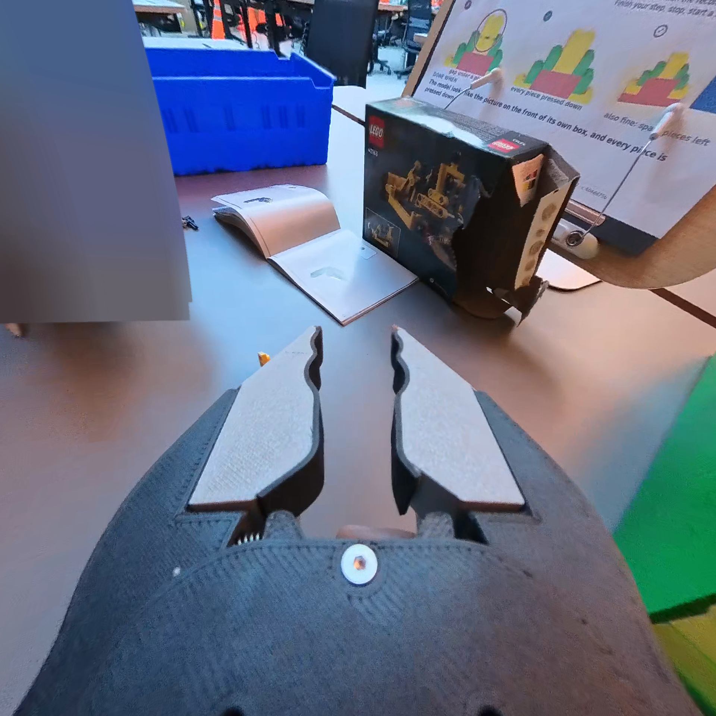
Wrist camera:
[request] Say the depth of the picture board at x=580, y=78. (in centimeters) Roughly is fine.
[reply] Around 23 centimeters.
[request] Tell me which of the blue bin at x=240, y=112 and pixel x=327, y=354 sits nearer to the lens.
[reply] Looks like pixel x=327, y=354.
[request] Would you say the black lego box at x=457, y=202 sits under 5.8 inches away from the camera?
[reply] No
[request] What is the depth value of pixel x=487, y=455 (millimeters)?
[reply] I'd estimate 73 millimeters.
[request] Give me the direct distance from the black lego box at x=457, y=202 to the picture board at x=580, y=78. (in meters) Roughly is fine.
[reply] About 0.14 meters, straight-line.
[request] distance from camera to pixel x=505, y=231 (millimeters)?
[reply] Around 210 millimeters.
